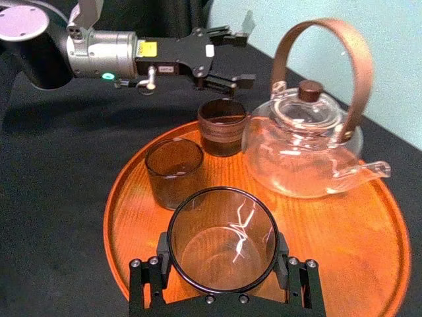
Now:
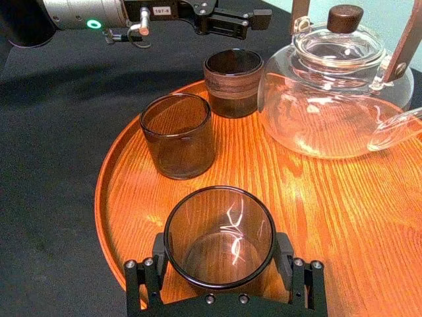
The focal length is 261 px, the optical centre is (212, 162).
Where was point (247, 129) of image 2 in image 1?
[232, 167]
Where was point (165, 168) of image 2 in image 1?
[162, 199]
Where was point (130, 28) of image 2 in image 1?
[139, 82]
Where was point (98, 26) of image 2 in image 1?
[111, 77]
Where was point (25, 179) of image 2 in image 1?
[36, 205]
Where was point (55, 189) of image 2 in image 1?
[65, 215]
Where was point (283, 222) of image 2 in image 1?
hidden
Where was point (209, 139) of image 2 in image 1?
[201, 177]
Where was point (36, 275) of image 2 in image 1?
[51, 290]
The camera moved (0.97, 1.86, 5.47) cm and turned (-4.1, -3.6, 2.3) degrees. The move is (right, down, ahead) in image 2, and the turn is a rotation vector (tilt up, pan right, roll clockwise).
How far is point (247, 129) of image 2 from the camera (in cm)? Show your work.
Same point in image 1: (232, 167)
Lens distortion: small
Without the rotation = (232, 167) rotated by (4.1, 3.6, -2.3) degrees = (248, 147)
Disparity in y = 147 - 129 = 18 px
Pixels from centre = 147 - 162 = -15 px
Depth = (focal length × move down - pixels from centre × move ahead) / disparity = (261 × 1.86 - (-15) × 5.47) / 18 = (485.46 - (-82.05)) / 18 = 567.51 / 18 = 31.5 cm
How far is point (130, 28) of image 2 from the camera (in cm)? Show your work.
Same point in image 1: (139, 82)
Lens distortion: small
Without the rotation = (139, 82) rotated by (4.1, 3.6, -2.3) degrees = (151, 65)
Disparity in y = 65 - 28 = 37 px
Pixels from centre = 65 - 162 = -97 px
Depth = (focal length × move down - pixels from centre × move ahead) / disparity = (261 × 1.86 - (-97) × 5.47) / 37 = (485.46 - (-530.59)) / 37 = 1016.05 / 37 = 27.5 cm
